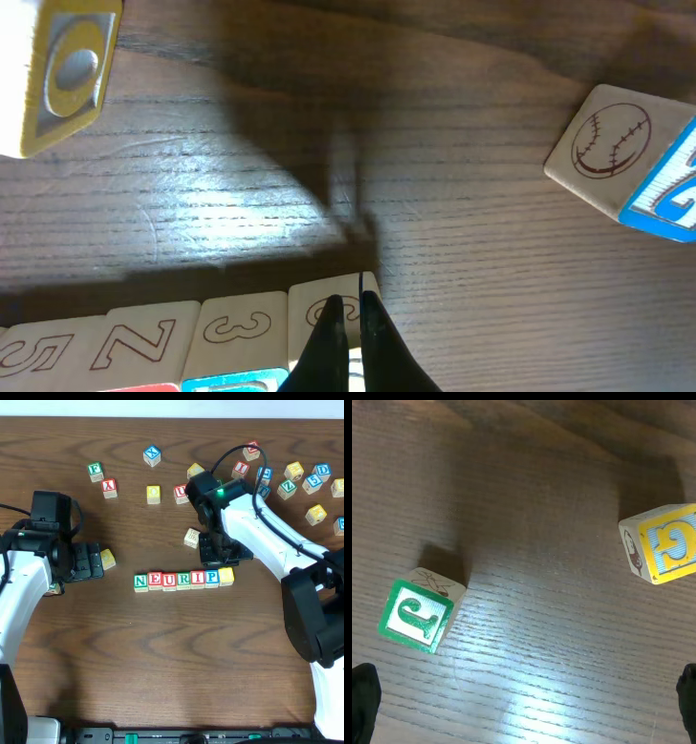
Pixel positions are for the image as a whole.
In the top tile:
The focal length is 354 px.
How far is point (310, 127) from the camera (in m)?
0.097
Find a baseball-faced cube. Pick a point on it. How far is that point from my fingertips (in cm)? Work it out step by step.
Where the fingertips would meet: pixel (344, 324), depth ~ 9.5 cm
Baseball-faced cube: pixel (615, 147), depth ~ 9.0 cm
Forward = object depth - fingertip depth = 9.0 - 9.5 = -0.5 cm
Right of the fingertips ~ 7.0 cm
Down from the fingertips ~ -4.7 cm
Straight-line distance = sqrt(forward**2 + right**2 + down**2) = sqrt((-0.5)**2 + 7.0**2 + (-4.7)**2) = 8.4 cm
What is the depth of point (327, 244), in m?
0.115
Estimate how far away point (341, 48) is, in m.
0.088
